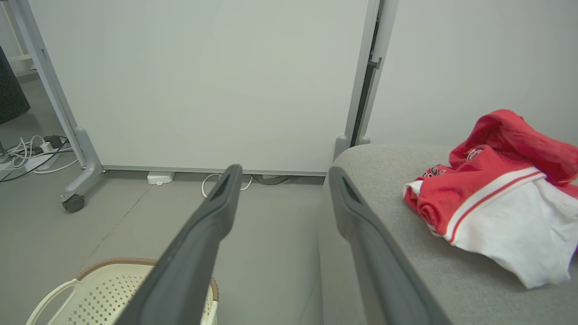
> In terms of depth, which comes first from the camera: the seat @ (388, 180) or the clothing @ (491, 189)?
the clothing
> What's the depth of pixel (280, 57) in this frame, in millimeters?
648 millimeters
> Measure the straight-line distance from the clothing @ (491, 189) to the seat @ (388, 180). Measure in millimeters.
153 millimeters
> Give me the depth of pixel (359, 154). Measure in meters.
0.473 meters
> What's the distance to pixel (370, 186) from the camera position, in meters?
0.373 meters
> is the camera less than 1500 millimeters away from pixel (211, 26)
yep
